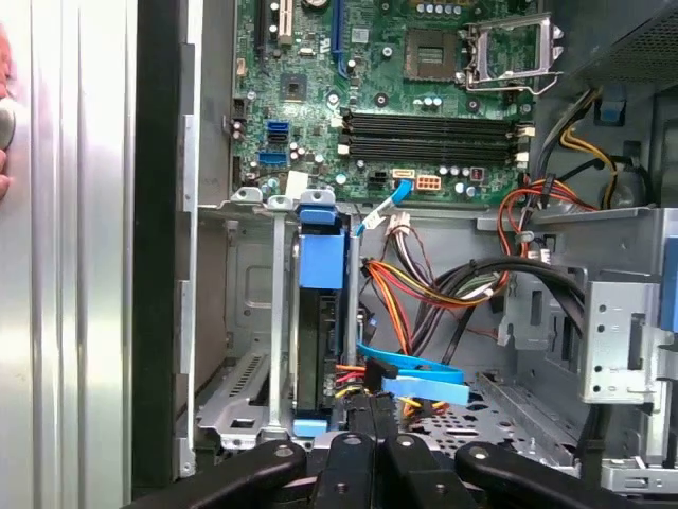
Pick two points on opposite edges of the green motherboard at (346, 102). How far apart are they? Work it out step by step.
True size ≈ 23.9 cm
Endpoints: (234, 102), (532, 102)
Size in the image = 532 − 234 = 298 px
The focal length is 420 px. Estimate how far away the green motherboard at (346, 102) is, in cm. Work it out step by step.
Depth = focal length × true size ÷ size in the image = 420 × 23.9 ÷ 298 = 33.7 cm
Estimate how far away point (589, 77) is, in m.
0.31
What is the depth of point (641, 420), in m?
0.21
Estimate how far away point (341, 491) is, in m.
0.09
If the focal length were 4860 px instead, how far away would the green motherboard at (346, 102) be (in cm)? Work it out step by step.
Depth = focal length × true size ÷ size in the image = 4860 × 23.9 ÷ 298 = 389.8 cm
